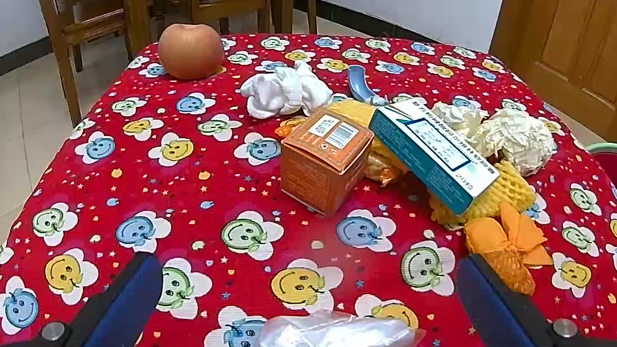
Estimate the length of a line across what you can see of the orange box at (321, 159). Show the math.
Actual size ~ 6.2 cm
Edge pixels: (298, 200), (345, 119)
Size in the image = sqrt((345 - 298)**2 + (200 - 119)**2) = 94 px
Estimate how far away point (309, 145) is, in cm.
21.0
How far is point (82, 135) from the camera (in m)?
0.28
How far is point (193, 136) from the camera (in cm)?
29.0
